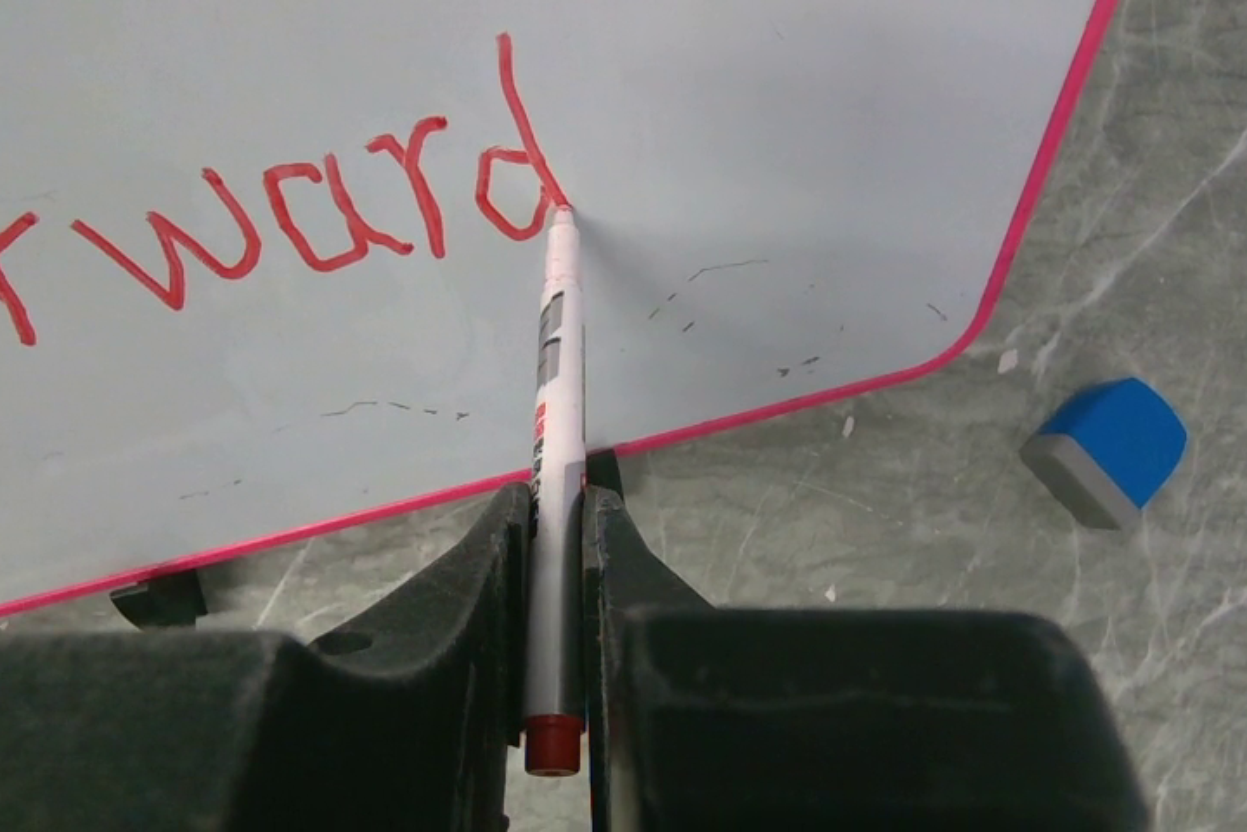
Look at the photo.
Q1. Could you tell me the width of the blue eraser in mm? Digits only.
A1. 55

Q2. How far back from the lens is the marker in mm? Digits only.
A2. 137

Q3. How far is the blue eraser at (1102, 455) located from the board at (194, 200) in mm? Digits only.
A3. 315

